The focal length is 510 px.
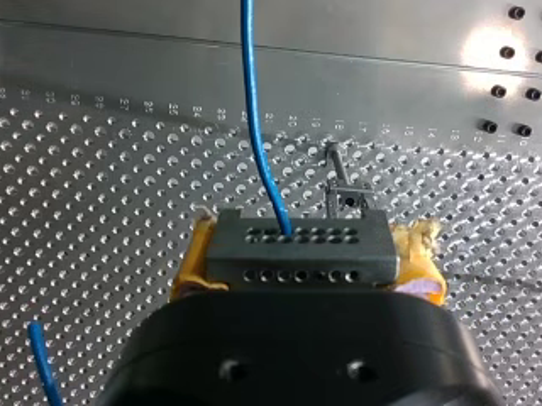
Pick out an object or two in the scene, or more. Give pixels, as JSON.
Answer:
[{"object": "dark grey connector", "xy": [298, 246]}, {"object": "clip post", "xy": [348, 197]}, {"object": "blue cable", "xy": [251, 102]}]

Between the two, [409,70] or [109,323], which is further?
[109,323]

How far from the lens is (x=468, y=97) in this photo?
17.16 inches

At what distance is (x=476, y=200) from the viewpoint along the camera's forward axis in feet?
1.538

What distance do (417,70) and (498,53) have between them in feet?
0.224

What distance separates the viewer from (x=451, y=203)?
471mm

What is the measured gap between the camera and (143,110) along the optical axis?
0.460 meters

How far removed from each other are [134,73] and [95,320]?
25.7cm

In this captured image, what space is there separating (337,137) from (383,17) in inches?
4.18

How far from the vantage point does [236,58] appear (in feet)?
1.442

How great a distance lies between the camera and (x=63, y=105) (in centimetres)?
46.3

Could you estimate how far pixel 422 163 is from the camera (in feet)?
1.508

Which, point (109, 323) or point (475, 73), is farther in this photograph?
point (109, 323)

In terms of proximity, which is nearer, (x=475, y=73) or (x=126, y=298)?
(x=475, y=73)

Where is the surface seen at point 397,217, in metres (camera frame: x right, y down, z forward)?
(0.121, 0.014, 0.482)

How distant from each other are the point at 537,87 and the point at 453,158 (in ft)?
0.298

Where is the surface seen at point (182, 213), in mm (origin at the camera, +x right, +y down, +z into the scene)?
(-85, 11, 495)

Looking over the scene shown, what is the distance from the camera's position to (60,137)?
473 millimetres
